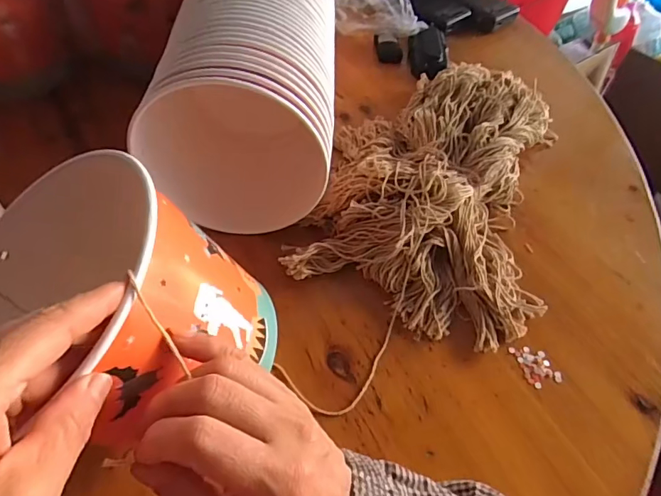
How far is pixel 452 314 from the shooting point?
41.8 cm

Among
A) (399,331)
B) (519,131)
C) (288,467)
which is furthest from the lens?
(519,131)

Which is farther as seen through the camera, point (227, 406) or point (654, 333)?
point (654, 333)

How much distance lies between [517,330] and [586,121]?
1.077 ft

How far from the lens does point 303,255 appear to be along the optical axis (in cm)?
42.7

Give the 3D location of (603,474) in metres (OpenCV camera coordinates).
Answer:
(0.199, 0.165, 0.346)

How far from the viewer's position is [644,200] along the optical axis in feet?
1.74

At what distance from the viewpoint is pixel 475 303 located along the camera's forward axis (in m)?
0.42

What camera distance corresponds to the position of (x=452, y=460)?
0.35 metres

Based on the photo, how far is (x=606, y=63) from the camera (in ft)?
2.86

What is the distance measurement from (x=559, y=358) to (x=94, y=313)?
36.5cm

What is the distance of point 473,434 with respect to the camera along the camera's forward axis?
36.2cm

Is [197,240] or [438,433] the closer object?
[197,240]

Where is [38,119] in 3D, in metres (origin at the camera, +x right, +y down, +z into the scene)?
(-0.330, -0.145, 0.535)

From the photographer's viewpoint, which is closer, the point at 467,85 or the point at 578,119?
the point at 467,85

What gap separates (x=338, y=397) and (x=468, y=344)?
0.392 ft

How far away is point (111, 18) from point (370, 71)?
324mm

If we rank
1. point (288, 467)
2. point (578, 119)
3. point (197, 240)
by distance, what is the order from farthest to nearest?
point (578, 119)
point (197, 240)
point (288, 467)

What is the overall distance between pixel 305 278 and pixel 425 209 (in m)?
0.13

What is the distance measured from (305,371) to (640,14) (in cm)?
212.1

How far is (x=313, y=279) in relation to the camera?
43.1cm

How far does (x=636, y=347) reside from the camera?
412 mm

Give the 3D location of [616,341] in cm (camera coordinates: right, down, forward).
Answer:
(25.0, 8.2, 41.3)
